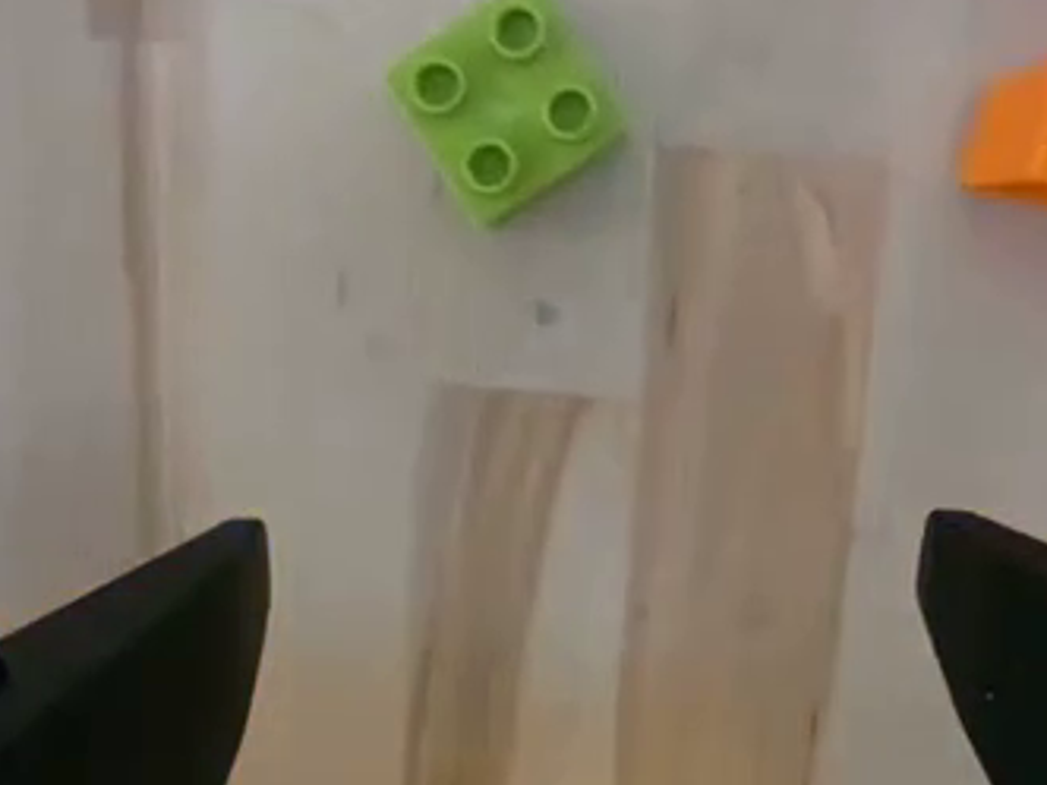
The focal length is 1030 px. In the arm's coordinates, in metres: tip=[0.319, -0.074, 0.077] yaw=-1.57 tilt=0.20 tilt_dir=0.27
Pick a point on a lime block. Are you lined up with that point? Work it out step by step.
Lime block: at (509, 99)
Going straight down, the gripper lands at: (583, 404)
Gap right in the picture ≈ -0.014 m
Gap up in the picture ≈ 0.056 m
Picture right, in the arm's axes = (cos(yaw), sin(yaw)) = (cos(-1.57), sin(-1.57)) = (0.001, -1.000)
Picture up, in the arm's axes = (-sin(yaw), cos(yaw)) = (1.000, 0.001)
Move = gap right × picture right + gap up × picture up = -0.014 × (0.001, -1.000) + 0.056 × (1.000, 0.001) = (0.056, 0.014) m
Target = tip + move = (0.319, -0.074) + (0.056, 0.014) = (0.375, -0.060) m
Length of the move = √(0.056² + 0.014²) = 0.058 m
Lined up (within 0.02 m)? 0.058 ≥ 0.02, so no
